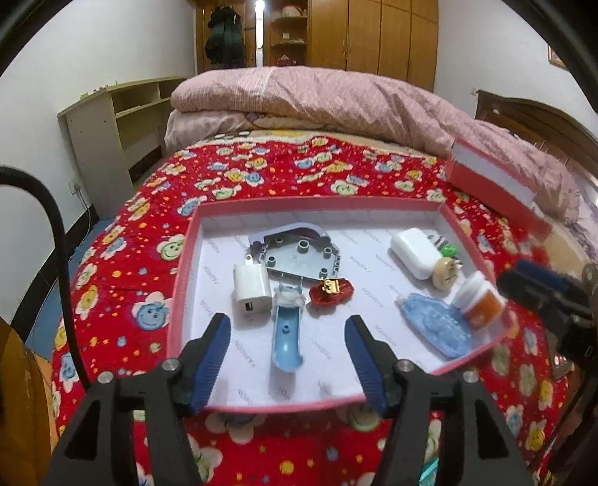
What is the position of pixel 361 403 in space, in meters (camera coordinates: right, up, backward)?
(0.045, -0.108, -0.129)

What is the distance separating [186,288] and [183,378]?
0.347 ft

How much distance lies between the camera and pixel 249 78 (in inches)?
23.88

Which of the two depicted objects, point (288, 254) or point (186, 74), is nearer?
point (288, 254)

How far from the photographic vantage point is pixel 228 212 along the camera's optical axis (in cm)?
21.6

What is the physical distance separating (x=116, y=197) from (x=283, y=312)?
4.421 ft

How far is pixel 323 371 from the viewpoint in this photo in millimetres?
143

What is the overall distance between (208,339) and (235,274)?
0.260 ft

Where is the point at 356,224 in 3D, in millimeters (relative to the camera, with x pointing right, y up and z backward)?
(61, 20, -247)

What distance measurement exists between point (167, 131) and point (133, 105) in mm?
946

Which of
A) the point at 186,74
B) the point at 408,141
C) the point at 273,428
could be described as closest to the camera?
the point at 273,428

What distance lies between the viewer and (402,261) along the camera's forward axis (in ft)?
0.698

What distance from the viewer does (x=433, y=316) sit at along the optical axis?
0.167 metres

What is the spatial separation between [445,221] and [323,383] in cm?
22.8

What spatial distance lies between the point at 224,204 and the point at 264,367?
0.146m

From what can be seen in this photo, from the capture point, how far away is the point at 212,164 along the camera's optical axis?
1.266 ft

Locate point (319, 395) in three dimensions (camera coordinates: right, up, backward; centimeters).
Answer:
(1.5, -10.0, -13.1)

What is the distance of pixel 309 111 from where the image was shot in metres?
0.599

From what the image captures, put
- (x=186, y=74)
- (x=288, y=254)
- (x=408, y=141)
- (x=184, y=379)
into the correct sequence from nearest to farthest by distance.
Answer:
(x=184, y=379) < (x=288, y=254) < (x=408, y=141) < (x=186, y=74)

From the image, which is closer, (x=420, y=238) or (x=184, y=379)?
(x=184, y=379)

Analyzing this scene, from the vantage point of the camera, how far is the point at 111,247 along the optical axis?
0.668ft

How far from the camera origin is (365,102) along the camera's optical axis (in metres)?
0.606

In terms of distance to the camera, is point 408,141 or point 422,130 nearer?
point 422,130
